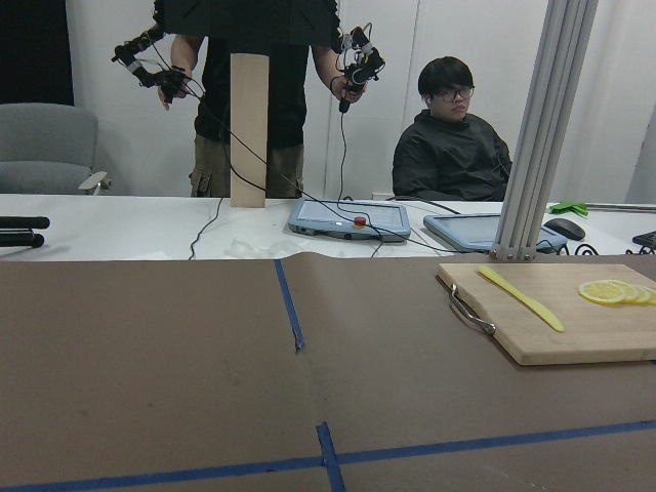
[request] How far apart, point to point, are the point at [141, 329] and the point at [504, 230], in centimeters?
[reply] 55 centimeters
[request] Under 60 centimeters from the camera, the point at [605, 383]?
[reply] yes
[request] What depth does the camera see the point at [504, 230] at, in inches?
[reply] 30 inches
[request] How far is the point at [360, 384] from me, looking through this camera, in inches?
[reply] 18 inches
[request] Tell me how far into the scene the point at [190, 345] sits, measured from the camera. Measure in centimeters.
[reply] 50 centimeters
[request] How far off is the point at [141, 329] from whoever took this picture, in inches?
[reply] 21 inches
